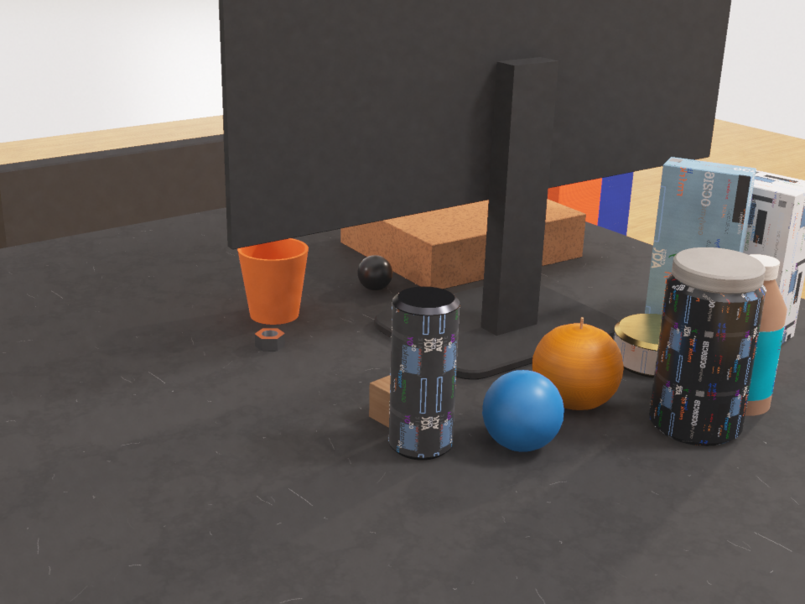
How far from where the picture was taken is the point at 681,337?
865 millimetres

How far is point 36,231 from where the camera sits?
2.481m

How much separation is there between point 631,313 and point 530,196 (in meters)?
0.212

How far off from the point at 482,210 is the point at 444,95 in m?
0.350

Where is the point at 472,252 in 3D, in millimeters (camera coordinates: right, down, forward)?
(80, -56, 1217)

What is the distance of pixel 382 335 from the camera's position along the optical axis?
3.562 feet

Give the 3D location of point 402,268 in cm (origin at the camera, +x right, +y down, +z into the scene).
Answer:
(0.0, -3.9, 124.0)

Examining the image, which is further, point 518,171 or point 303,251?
point 303,251

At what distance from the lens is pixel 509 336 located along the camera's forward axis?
1068 millimetres

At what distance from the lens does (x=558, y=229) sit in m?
1.283

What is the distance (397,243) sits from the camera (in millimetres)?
1238

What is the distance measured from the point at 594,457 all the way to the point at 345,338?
31.1 cm

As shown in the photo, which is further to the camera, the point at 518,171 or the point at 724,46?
the point at 724,46

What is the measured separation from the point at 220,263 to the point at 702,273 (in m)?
0.624

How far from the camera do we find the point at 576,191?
2.479 meters

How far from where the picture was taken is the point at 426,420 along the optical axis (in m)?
0.842

